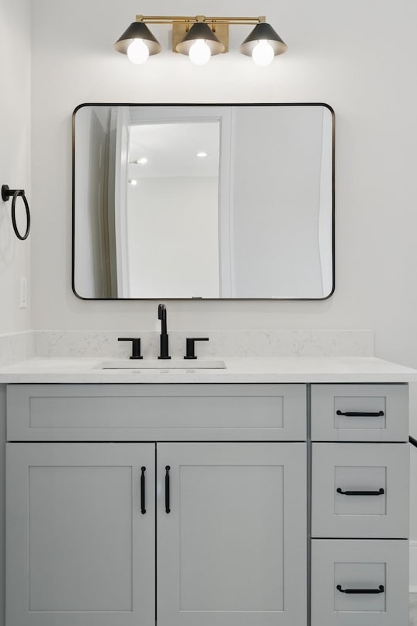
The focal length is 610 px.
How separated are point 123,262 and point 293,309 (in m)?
0.72

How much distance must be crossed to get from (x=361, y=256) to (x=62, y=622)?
1713 millimetres

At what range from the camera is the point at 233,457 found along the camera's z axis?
1930mm

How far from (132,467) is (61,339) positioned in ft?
2.44

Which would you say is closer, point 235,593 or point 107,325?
point 235,593

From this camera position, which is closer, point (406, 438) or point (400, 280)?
point (406, 438)

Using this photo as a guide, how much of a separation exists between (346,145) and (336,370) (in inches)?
39.2

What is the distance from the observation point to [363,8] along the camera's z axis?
2470 millimetres

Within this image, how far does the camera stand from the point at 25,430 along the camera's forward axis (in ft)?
6.31

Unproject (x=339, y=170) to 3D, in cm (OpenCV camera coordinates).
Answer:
(53, -58, 248)

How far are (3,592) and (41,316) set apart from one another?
1.03 meters

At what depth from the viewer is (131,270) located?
2469mm

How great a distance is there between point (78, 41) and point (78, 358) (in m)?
1.29

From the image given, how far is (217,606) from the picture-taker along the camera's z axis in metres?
1.93

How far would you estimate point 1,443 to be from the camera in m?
1.93

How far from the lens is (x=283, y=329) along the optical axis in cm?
249

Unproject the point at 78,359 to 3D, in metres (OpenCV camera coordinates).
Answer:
(-0.52, 0.18, 2.42)

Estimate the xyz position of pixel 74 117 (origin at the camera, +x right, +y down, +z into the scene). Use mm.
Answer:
(-541, -792, 2445)

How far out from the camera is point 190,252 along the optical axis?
247 cm

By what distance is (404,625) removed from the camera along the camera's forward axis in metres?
1.93
